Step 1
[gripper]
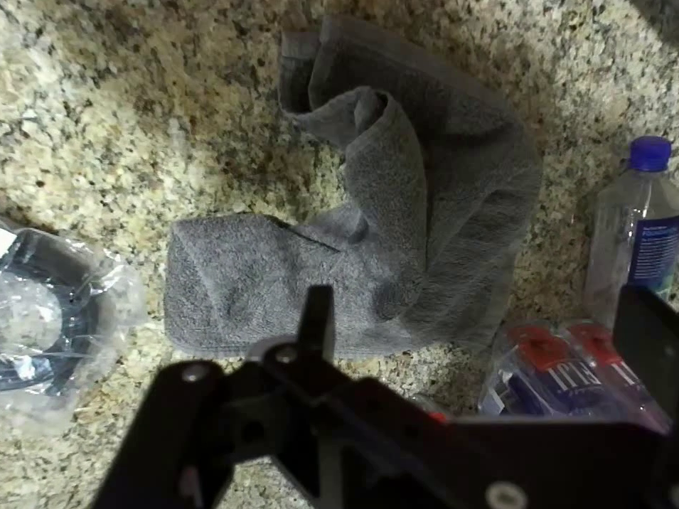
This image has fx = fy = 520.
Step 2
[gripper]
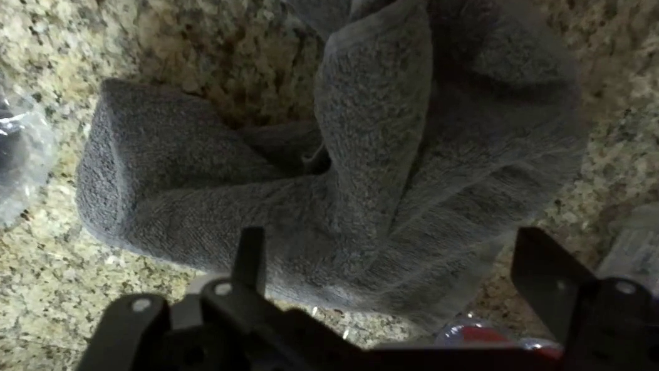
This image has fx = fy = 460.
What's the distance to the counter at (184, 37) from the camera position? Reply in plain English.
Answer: It's about 274mm away.
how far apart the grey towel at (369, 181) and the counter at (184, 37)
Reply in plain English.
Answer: Around 151mm, point to point.
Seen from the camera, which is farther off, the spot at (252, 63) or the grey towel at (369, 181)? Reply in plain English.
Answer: The spot at (252, 63) is the farther one.
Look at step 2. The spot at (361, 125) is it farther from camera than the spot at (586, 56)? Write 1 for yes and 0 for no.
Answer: 0
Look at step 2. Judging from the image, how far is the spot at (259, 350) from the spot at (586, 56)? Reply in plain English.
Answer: They're about 284mm apart.
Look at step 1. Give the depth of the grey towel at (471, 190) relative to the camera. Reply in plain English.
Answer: Its depth is about 382mm.
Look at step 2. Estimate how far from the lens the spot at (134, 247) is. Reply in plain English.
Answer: Roughly 267mm.
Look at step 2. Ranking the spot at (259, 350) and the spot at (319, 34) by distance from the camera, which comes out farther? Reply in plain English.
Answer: That would be the spot at (319, 34).
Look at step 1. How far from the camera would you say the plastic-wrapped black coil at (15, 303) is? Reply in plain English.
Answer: 414mm.
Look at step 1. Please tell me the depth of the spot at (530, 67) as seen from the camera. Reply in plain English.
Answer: It's about 405mm away.
